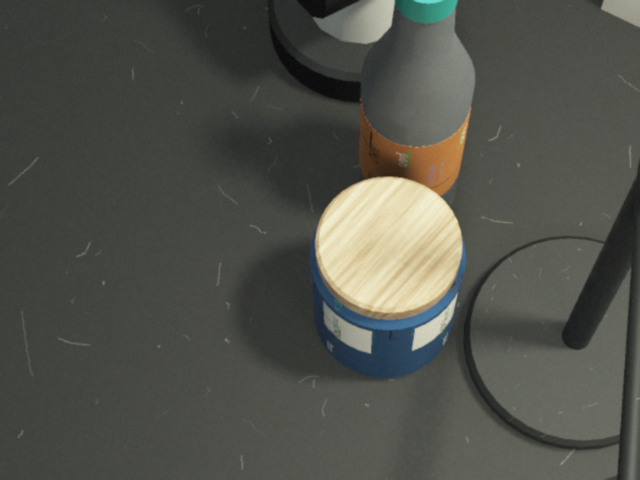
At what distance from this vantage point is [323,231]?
0.677 meters

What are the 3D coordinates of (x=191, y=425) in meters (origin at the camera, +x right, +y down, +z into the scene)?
(-0.075, 0.108, 0.756)

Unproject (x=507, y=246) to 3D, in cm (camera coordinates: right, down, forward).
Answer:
(11.5, 0.4, 79.5)

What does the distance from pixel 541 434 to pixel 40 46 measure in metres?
0.408

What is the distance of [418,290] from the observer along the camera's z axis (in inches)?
26.12

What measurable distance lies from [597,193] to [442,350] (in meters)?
0.142

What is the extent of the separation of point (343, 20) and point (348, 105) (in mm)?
65

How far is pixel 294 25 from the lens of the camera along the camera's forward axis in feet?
2.682

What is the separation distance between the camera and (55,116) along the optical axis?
0.836 meters

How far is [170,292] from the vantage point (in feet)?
2.585

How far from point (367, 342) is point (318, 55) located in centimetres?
20.3

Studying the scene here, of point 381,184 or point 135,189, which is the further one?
point 135,189

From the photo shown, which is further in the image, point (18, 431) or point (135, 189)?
point (135, 189)

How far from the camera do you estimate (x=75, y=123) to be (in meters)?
0.834

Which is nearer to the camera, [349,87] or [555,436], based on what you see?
[555,436]

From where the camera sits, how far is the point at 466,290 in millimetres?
784

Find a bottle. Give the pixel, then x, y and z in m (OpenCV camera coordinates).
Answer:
[416, 98], at (0.049, -0.072, 0.658)

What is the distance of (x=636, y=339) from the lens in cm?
53.7
